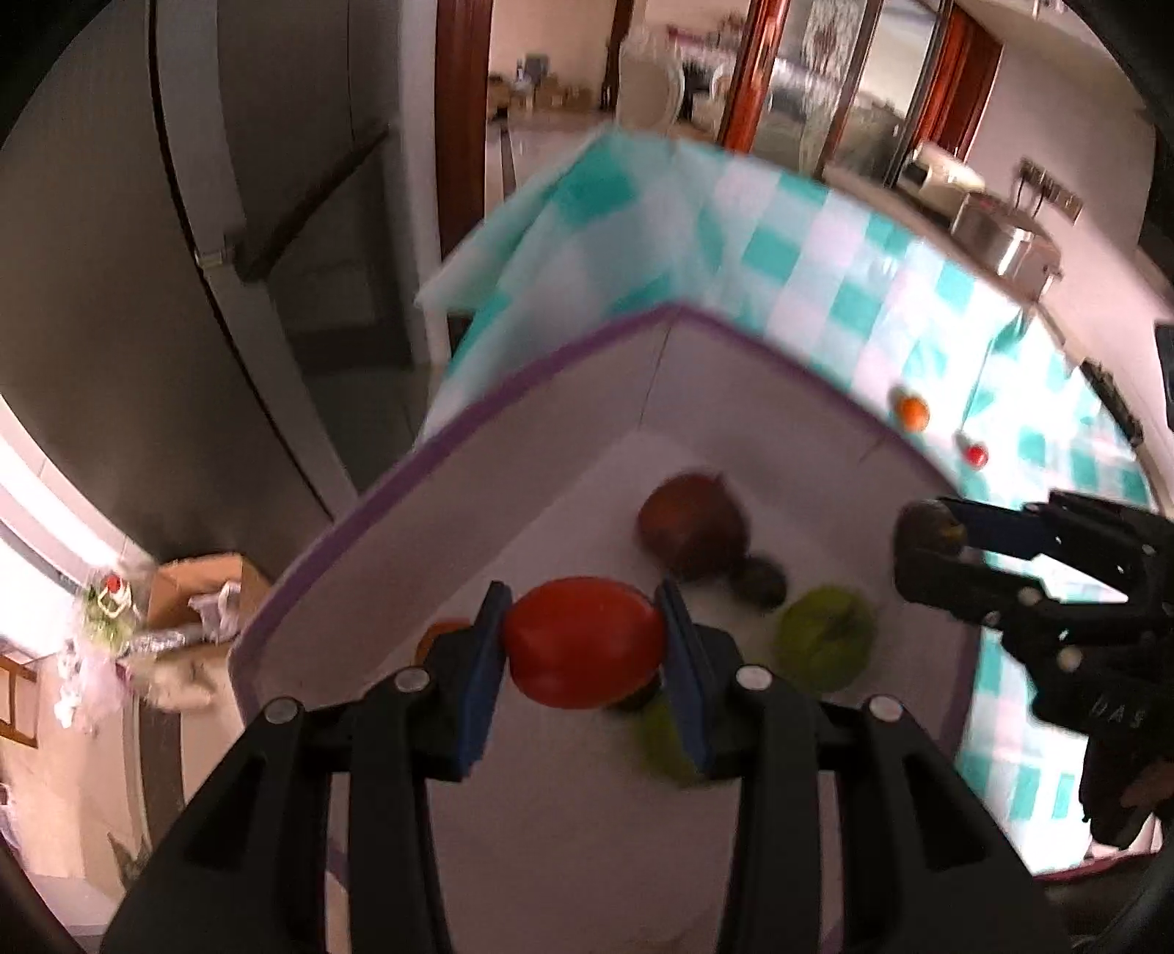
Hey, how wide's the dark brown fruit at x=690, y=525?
5.6 cm
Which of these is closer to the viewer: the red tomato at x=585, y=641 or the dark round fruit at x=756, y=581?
the red tomato
